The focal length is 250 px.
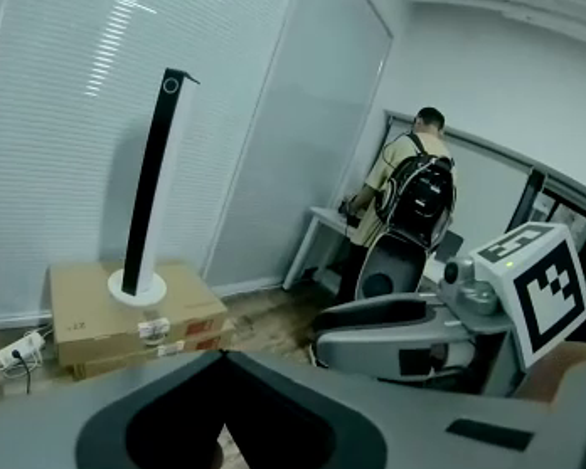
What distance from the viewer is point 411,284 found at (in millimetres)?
1288

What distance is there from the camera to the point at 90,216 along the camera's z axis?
826 mm

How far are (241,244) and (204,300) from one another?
62.6 centimetres

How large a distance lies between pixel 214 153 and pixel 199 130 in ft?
0.492

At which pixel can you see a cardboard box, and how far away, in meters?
[137,315], 0.789 meters

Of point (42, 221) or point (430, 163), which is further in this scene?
point (430, 163)

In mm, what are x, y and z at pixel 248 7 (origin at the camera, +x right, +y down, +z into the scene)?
(-145, -1042, 911)

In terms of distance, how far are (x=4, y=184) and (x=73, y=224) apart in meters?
0.321

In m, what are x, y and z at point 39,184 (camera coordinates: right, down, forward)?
(-0.902, -0.185, 0.617)

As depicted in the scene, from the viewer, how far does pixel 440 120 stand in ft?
4.542

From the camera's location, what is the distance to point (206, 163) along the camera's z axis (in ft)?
3.779

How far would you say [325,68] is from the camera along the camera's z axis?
1.476 meters

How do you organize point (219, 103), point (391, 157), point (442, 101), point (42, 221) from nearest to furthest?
point (42, 221)
point (219, 103)
point (391, 157)
point (442, 101)

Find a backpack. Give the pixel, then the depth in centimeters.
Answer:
(420, 190), 116.7 centimeters

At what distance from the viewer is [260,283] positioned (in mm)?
2033

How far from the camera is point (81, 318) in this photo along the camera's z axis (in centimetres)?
63.7

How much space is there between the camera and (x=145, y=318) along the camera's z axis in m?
0.793

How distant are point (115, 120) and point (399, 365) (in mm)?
1070

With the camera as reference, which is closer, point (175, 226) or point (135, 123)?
point (135, 123)
